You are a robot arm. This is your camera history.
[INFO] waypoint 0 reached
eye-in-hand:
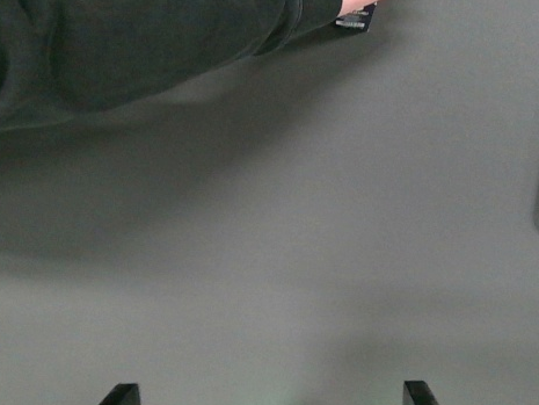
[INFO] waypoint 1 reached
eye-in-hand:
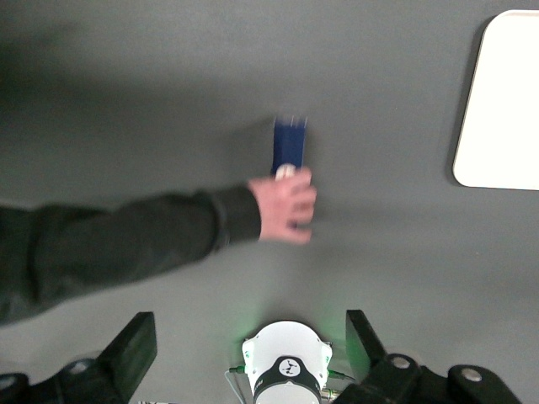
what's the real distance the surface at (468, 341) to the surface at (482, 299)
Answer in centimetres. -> 10.0
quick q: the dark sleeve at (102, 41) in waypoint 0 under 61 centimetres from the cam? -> Yes.
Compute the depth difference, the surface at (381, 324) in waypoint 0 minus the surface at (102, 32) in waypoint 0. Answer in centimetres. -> 35.0
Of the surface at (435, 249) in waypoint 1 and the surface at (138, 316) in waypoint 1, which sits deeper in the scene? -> surface at (435, 249) in waypoint 1
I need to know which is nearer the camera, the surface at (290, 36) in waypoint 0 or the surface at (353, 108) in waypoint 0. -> surface at (290, 36) in waypoint 0
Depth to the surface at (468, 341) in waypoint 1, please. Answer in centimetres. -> 65.0
